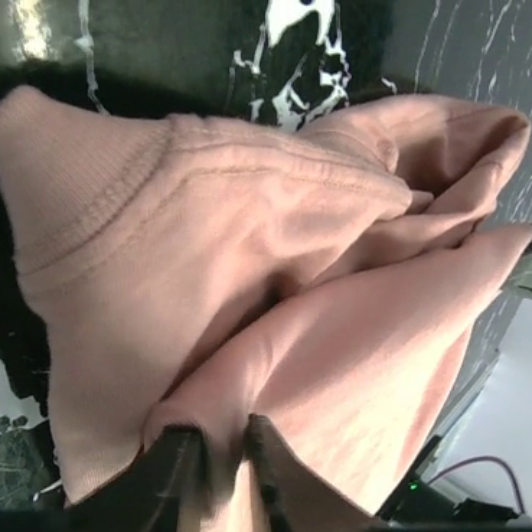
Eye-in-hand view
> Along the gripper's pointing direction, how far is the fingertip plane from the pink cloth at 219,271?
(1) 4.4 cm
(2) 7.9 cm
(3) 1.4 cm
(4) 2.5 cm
(3)
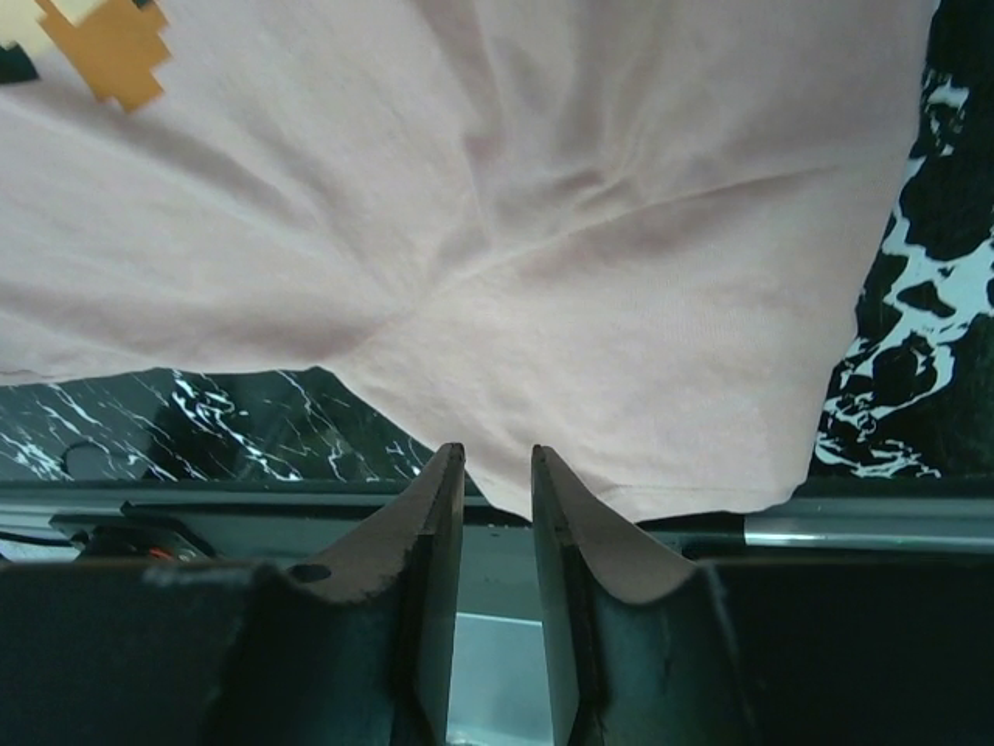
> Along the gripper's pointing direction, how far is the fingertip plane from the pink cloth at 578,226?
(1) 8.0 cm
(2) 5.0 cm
(1)
